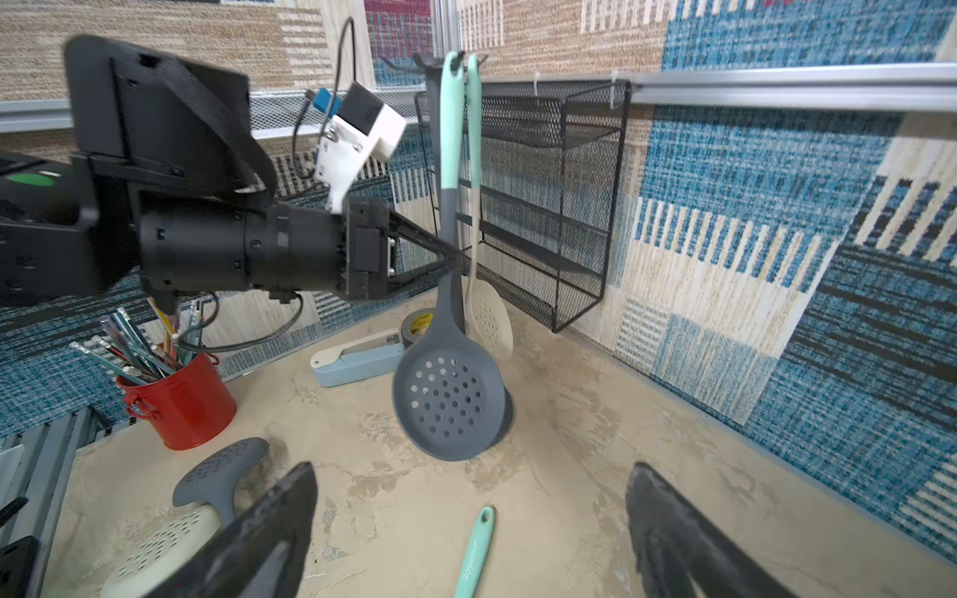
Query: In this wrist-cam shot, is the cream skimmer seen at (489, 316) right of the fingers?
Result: Yes.
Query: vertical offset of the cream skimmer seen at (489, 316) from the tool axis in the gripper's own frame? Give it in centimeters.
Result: Down 11.3 centimeters.
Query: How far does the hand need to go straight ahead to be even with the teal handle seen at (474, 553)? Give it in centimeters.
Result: Approx. 13.3 centimeters.
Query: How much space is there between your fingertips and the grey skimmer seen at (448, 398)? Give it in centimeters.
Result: Approx. 24.1 centimeters.
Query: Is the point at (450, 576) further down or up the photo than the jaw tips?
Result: Down.
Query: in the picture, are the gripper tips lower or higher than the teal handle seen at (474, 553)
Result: Higher.
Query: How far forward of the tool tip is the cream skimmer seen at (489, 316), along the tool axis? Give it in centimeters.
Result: Approx. 29.0 centimeters.
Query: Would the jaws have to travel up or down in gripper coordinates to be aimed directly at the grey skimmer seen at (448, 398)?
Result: Down.
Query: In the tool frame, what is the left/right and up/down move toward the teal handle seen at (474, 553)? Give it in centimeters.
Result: Left 0.1 centimeters, then down 28.2 centimeters.
